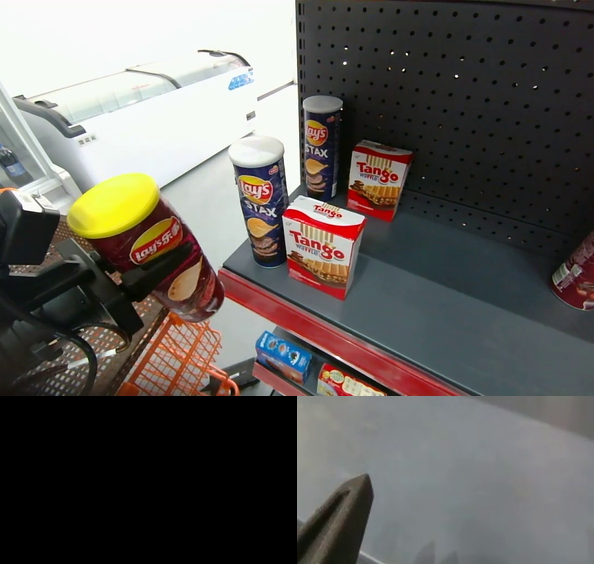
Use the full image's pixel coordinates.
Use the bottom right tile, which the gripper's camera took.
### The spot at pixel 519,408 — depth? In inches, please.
Approximately 11.6 in.

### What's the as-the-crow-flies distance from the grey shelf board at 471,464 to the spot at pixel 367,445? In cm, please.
About 7.9 cm apart.

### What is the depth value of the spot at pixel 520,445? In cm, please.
The depth is 26.9 cm.

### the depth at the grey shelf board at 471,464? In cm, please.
It's about 26.0 cm away.

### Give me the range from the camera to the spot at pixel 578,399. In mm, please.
Its depth is about 295 mm.

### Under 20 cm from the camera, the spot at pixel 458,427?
No

